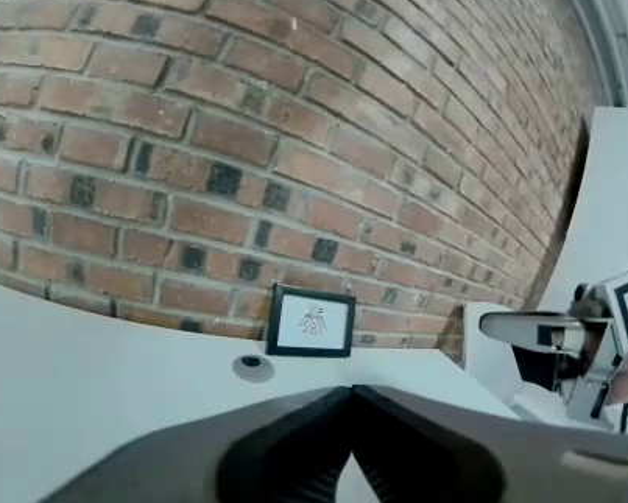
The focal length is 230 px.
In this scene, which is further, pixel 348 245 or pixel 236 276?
pixel 348 245

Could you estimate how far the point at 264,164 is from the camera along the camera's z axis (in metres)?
0.331

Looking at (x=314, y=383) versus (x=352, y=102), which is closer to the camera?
(x=314, y=383)

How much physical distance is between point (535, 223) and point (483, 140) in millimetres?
461

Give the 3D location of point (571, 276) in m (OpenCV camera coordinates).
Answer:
(0.994, 0.074, 0.594)

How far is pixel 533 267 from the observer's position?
0.708 meters

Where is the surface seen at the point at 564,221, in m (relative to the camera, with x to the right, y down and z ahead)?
(1.156, -0.174, 0.737)

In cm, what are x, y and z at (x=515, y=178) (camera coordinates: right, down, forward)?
(56.3, -22.7, 51.9)

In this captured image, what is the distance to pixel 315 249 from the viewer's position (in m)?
0.391

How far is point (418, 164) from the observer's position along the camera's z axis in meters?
0.407

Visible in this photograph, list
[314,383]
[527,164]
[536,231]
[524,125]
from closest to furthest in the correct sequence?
[314,383]
[524,125]
[527,164]
[536,231]

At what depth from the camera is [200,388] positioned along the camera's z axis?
24.4 cm

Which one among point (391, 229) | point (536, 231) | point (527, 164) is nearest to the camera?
point (391, 229)

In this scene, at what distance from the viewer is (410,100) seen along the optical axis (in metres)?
0.365

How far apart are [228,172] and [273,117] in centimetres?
9.8

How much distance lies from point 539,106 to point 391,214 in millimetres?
693

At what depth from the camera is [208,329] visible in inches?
14.39

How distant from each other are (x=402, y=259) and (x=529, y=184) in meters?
0.552

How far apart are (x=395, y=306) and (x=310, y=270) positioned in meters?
0.220

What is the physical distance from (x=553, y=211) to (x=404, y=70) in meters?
0.884

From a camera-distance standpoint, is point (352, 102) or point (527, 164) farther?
point (527, 164)

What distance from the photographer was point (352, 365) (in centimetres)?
38.6

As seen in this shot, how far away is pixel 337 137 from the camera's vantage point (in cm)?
35.0
